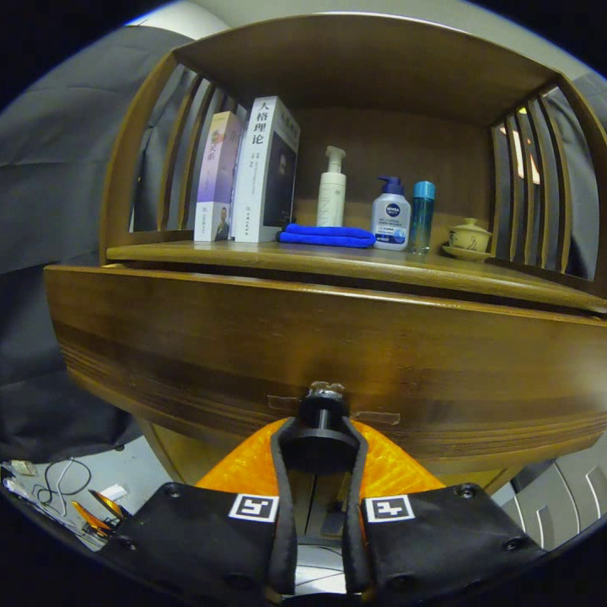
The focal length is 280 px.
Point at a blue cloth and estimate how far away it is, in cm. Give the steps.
Pixel: (305, 234)
Edge pixels: (281, 232), (374, 239)
Span in pixels = sqrt((374 - 281)^2 + (239 - 232)^2) = 93 px
Physical span: about 14.0 cm
Depth = focal length * physical span / span in pixels = 280 * 14.0 / 93 = 42.2 cm
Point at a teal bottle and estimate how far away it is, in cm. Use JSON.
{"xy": [425, 188], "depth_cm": 42.6}
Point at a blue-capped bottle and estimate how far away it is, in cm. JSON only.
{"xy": [391, 209], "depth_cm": 42.8}
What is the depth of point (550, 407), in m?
0.136
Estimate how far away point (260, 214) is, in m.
0.347
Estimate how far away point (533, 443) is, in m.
0.146
